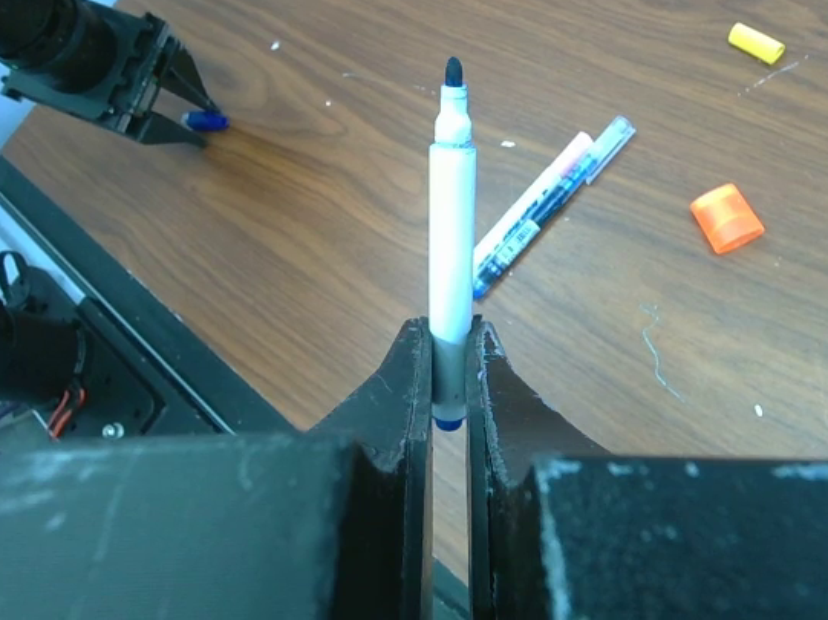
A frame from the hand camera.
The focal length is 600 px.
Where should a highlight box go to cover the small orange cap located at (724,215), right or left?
right
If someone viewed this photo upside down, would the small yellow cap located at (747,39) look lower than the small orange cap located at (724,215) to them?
yes
